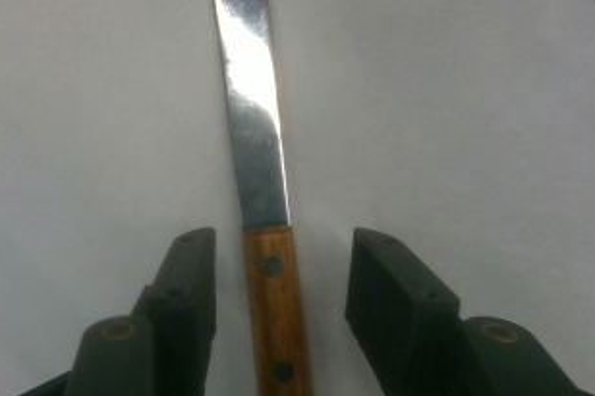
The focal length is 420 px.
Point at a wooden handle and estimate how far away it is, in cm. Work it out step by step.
Position in the image: (277, 321)
Edges: (253, 349), (305, 344)
Span in pixels = sqrt((305 - 253)**2 + (349 - 344)**2) = 52 px
Real span ~ 1.4 cm
Distance = focal length * real span / span in pixels = 420 * 1.4 / 52 = 11.3 cm
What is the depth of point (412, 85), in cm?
11.8
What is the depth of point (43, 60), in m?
0.122
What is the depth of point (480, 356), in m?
0.060
